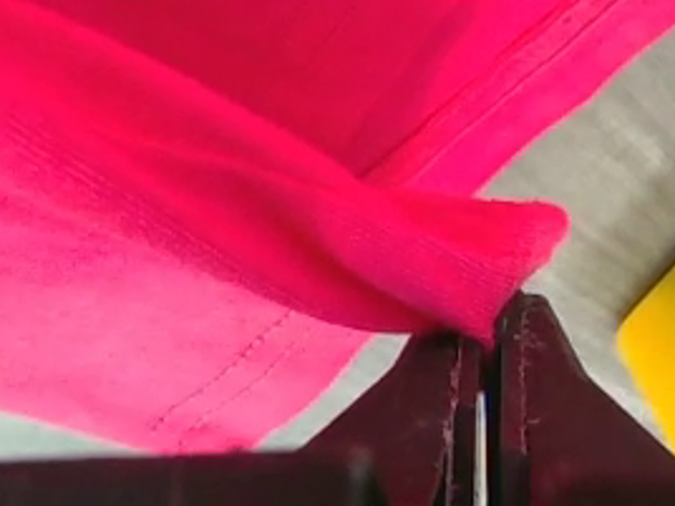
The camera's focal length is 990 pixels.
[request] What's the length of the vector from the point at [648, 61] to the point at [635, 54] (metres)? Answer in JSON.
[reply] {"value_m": 0.006}
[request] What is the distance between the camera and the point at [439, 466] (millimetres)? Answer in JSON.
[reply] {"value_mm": 79}
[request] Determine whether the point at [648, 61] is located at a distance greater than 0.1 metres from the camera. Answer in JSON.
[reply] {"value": true}
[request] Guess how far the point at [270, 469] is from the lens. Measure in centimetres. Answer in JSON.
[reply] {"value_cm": 3.6}
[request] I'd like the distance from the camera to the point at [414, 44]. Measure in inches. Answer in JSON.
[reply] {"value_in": 6.3}
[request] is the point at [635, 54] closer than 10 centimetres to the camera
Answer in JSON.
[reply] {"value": false}
